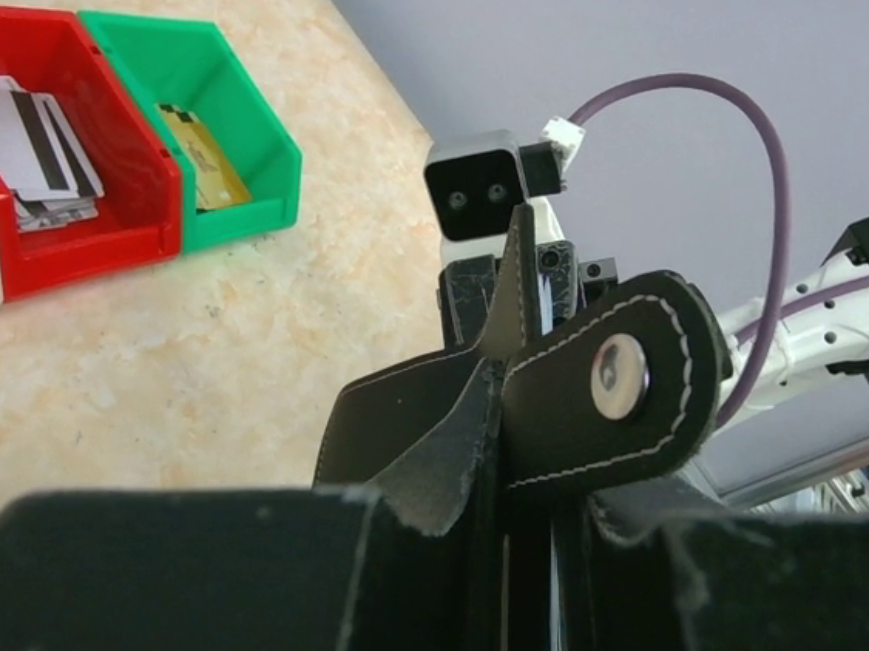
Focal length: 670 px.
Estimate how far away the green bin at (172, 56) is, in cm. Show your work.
Physical span ≈ 18.3 cm
Edge pixels: (160, 19), (256, 233)
Span in pixels = √((256 - 160)² + (233 - 19)²) = 235 px
Depth = focal length · physical span / span in pixels = 670 · 18.3 / 235 = 52.2 cm
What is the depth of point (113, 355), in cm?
44.9
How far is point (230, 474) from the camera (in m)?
0.47
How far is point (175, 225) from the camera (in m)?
0.48
